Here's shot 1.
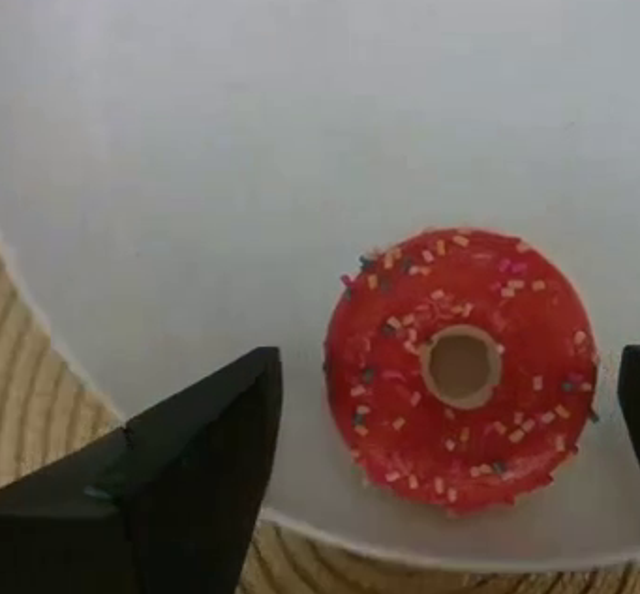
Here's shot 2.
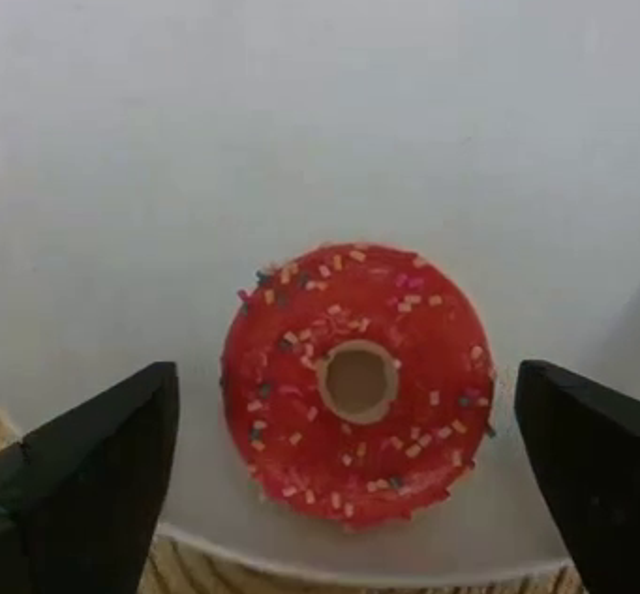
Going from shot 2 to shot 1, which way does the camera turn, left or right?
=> left
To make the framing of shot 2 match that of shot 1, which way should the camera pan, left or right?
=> left
